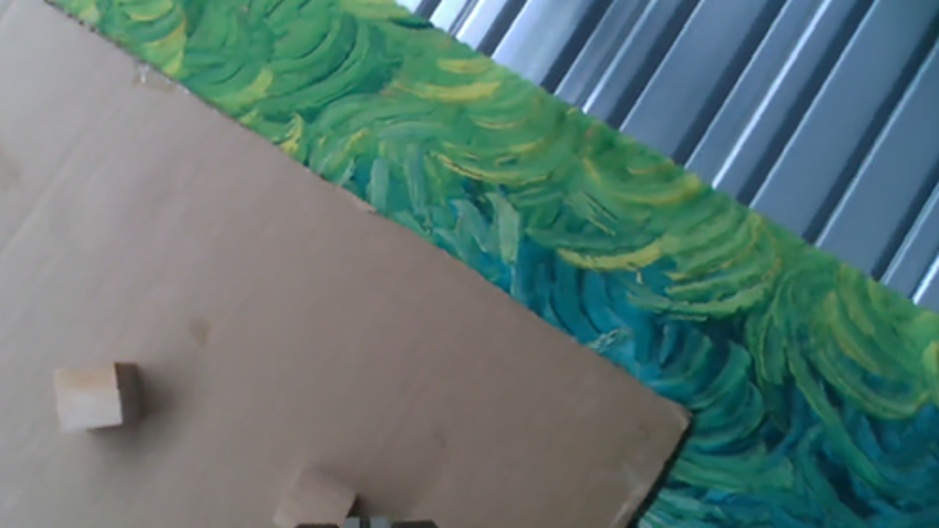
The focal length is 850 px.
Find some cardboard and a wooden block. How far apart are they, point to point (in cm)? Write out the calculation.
Cardboard: at (171, 252), depth ~ 45.5 cm
Wooden block: at (95, 390), depth ~ 41.9 cm
Difference across the image ~ 7.5 cm
Depth difference = 45.5 - 41.9 = 3.6 cm
Distance = sqrt(difference across the image**2 + depth difference**2) = sqrt(7.5**2 + 3.6**2) = 8.3 cm
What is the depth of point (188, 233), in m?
0.456
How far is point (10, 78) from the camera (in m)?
0.466
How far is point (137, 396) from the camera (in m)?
0.447
